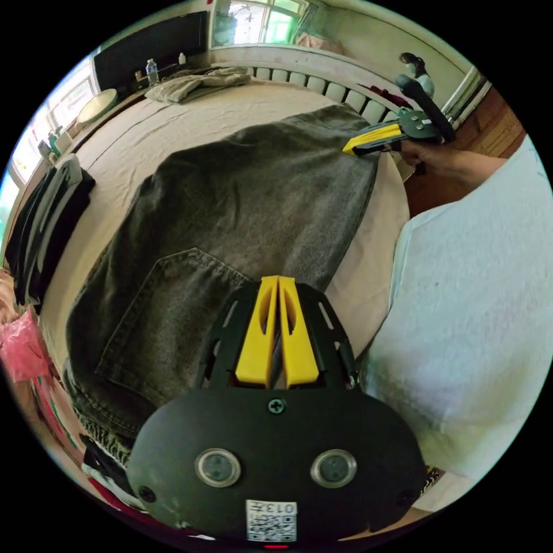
Range to the surface at (252,339)? Reply in plain English. Answer: Maybe 7.5 cm.
How much extra distance from the camera does the surface at (346,310) have compared with the surface at (171,223)? Reply in plain English. Answer: 5.2 cm, approximately.
How far back from the lens is the surface at (144,278)? Reply in plain English. Answer: 14.8 cm from the camera.
From where this photo was taken, how far away is the surface at (176,254)? Reply in plain English. Answer: It's 16.8 cm away.
Depth to the surface at (249,236), please. Reply in plain English. Answer: Somewhere near 19.3 cm.
